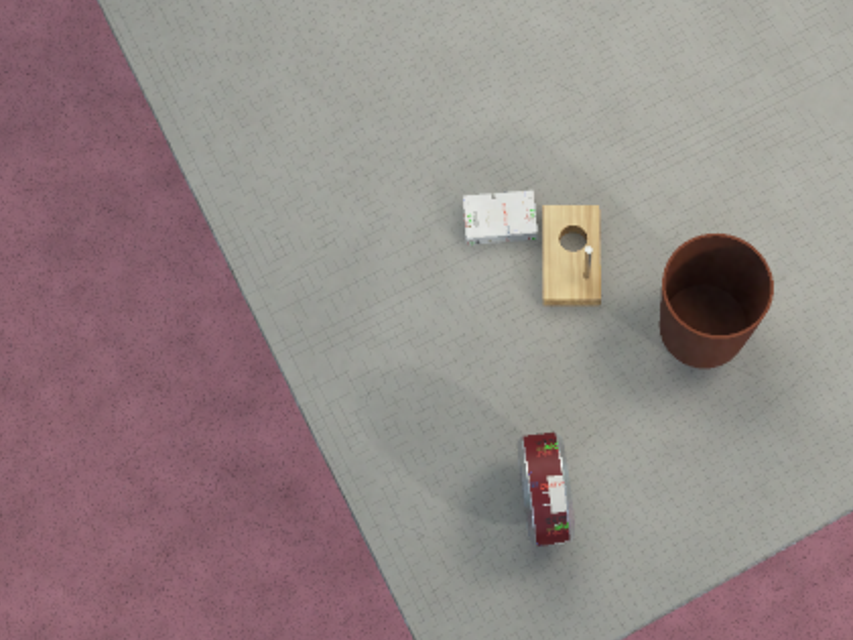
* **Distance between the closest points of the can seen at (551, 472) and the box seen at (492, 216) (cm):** 18.0 centimetres
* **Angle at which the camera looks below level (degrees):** 72°
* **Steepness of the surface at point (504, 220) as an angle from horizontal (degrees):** 0°
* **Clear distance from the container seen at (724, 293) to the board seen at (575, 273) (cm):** 5.0 centimetres
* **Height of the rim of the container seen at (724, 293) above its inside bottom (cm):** 9.9 centimetres
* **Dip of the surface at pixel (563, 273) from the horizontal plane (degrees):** 0°
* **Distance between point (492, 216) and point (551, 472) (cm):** 24.7 centimetres
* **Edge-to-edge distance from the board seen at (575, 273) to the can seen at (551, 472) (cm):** 12.1 centimetres
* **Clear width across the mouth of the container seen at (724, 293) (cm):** 8.0 centimetres
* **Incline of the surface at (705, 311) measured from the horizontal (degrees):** 0°
